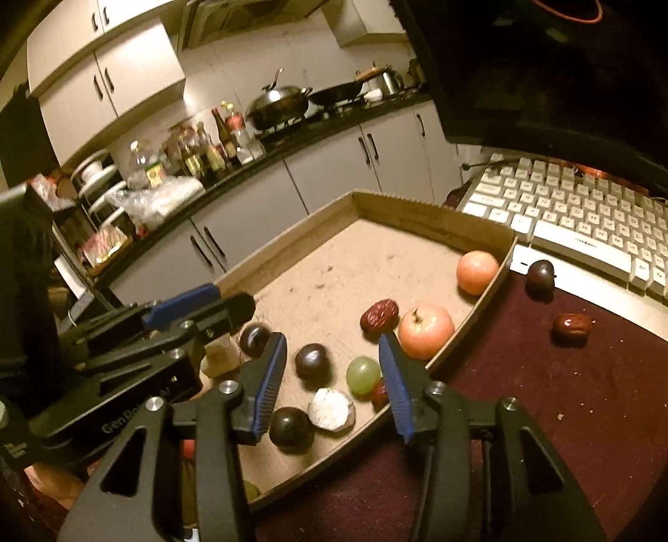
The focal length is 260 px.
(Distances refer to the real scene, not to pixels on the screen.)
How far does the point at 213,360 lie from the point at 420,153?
1.34m

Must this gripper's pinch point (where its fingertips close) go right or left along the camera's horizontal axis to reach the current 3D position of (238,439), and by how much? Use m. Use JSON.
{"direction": "left", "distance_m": 0.028}

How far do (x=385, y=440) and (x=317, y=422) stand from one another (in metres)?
0.04

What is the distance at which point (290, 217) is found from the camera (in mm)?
915

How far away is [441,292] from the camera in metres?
0.18

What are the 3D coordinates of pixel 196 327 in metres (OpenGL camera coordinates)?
(-0.062, -0.024, -0.106)

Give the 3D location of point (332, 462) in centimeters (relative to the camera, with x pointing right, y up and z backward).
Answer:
(0.1, -9.9, -10.8)

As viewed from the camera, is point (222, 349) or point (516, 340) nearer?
point (516, 340)

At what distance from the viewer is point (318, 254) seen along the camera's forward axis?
279 mm

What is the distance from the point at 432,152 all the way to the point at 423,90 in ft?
1.45

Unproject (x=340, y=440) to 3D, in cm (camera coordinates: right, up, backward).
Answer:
(0.5, -9.6, -12.5)

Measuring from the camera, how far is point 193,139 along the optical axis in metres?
0.81

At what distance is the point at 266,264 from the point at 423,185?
48.70 inches

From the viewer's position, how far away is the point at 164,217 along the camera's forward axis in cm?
68.3

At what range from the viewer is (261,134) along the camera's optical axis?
1040mm

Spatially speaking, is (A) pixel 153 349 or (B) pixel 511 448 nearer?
(B) pixel 511 448

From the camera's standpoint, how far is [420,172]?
1218 millimetres

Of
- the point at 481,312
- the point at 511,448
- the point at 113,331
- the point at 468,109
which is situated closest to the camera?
the point at 511,448

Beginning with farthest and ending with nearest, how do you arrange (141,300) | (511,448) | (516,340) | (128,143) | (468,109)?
1. (128,143)
2. (141,300)
3. (468,109)
4. (516,340)
5. (511,448)

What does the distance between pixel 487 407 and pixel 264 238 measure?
88.7cm

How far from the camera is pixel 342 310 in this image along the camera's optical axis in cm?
20.4

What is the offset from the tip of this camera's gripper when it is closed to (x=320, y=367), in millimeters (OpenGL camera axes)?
(-8, -21, -24)

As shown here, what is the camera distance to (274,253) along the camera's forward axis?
267mm

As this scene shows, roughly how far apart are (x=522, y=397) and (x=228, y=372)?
21.1cm

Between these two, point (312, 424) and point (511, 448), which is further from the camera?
point (312, 424)

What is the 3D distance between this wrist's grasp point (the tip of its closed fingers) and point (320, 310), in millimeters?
85

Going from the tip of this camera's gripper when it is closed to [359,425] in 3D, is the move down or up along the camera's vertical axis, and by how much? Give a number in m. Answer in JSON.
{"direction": "down", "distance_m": 0.051}
